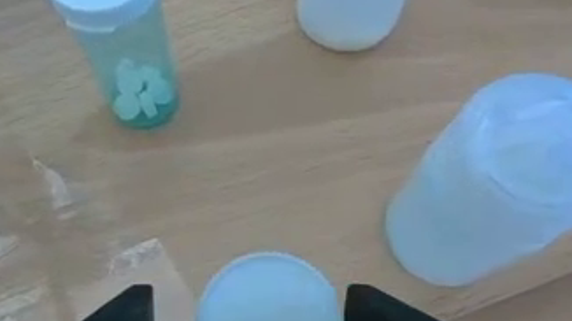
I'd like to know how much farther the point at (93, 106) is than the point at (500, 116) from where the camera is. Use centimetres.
6.1 centimeters
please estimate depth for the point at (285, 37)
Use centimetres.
19.5 centimeters
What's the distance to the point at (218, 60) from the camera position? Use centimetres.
19.0 centimeters
